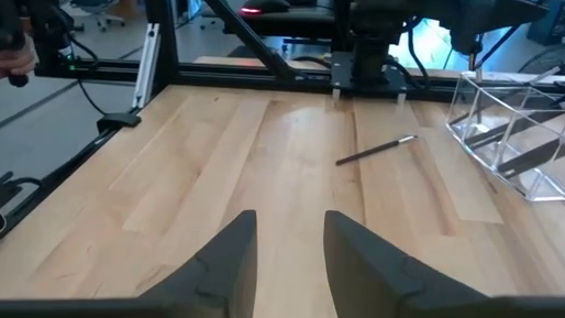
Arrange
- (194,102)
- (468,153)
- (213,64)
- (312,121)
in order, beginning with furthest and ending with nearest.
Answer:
1. (213,64)
2. (194,102)
3. (312,121)
4. (468,153)

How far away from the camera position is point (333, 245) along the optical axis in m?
0.096

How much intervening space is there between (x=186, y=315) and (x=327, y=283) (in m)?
0.273

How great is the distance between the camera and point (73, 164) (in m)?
0.418

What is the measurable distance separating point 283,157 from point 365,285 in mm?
375

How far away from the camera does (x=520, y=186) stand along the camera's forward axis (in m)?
0.407

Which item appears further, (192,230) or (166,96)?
(166,96)

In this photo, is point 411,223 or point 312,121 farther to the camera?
point 312,121

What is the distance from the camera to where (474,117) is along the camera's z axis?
0.486 m

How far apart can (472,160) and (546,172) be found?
0.077 m

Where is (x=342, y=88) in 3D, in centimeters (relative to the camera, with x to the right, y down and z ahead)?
(9.8, -11.7, 60.2)

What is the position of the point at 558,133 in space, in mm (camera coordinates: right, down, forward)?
(270, -25, 365)

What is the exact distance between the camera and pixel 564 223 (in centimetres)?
36.3

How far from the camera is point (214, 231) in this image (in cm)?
33.4

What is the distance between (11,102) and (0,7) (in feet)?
8.957

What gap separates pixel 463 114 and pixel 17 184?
0.552 m

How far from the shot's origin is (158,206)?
1.186 feet

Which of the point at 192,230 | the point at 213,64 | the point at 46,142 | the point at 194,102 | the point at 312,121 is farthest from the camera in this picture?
the point at 46,142

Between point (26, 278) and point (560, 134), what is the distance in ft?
1.663

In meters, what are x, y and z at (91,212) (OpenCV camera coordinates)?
(-0.194, 0.055, 0.347)

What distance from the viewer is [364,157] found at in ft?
1.496

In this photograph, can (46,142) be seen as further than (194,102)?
Yes

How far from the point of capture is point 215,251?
0.074 meters
